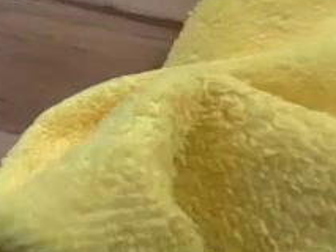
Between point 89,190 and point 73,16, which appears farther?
point 73,16

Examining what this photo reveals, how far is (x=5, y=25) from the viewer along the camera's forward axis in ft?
0.468

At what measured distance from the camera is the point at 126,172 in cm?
8.5

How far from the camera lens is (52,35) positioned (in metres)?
0.146

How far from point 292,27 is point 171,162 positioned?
0.175ft

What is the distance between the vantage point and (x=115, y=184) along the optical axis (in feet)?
0.276

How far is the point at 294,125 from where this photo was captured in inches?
4.20

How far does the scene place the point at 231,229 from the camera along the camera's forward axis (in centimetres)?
10.6

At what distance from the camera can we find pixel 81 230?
3.20 inches

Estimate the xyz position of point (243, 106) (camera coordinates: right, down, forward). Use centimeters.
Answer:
(1.4, -0.4, 10.5)

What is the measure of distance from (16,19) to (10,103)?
24 millimetres

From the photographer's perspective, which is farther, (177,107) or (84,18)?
(84,18)

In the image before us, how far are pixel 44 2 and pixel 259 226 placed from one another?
0.281 feet

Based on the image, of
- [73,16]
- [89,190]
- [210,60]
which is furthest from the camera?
[73,16]

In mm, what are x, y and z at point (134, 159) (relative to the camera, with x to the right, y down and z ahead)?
(-6, 6, 87)

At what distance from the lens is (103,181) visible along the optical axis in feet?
0.278

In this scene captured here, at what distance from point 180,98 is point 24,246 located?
4.2cm
